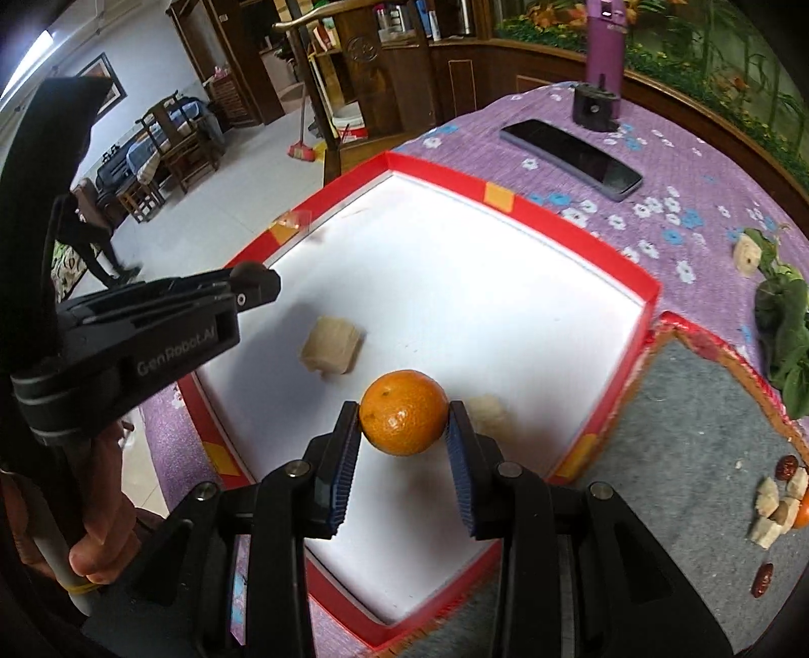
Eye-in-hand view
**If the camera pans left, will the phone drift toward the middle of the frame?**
No

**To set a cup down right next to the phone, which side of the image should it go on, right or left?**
Right

